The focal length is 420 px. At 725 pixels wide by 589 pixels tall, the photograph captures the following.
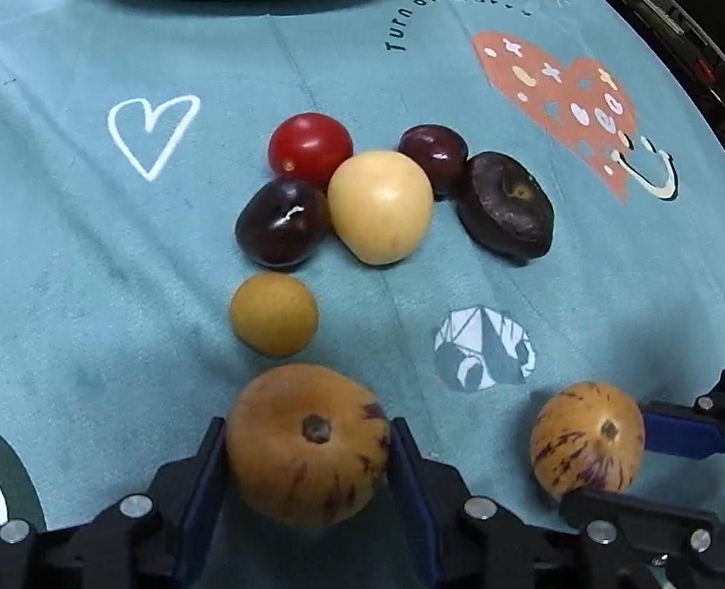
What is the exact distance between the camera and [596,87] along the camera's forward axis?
0.255 meters

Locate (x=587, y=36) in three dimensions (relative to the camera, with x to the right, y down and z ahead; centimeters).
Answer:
(21.1, -23.2, 28.8)

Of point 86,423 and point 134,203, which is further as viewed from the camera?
point 134,203

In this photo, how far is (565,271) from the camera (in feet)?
0.590

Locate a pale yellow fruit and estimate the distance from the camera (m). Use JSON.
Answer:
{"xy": [381, 205], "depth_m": 0.133}

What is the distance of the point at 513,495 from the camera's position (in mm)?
134

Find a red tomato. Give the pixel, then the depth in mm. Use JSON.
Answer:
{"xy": [310, 144], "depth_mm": 143}

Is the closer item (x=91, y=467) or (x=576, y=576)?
(x=576, y=576)

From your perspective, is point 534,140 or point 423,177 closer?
point 423,177

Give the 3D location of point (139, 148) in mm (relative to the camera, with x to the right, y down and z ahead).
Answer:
(-89, -62, 149)

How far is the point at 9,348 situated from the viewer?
0.355 feet

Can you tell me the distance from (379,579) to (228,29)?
10.21 inches

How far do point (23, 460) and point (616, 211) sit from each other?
0.976 feet

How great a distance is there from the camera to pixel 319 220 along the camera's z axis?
13.5 centimetres

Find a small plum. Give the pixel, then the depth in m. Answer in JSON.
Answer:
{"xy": [434, 150], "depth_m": 0.159}

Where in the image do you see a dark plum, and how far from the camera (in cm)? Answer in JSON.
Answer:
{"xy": [282, 223], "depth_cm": 12.9}

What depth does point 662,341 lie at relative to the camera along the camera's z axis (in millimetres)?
183

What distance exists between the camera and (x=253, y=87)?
17.4 cm

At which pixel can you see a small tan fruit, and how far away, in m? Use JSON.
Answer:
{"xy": [273, 313], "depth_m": 0.121}

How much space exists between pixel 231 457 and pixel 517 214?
5.26 inches

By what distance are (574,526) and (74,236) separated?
0.659ft

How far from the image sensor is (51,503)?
0.095 meters

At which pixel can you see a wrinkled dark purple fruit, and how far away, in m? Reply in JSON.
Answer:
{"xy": [505, 205], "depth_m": 0.158}
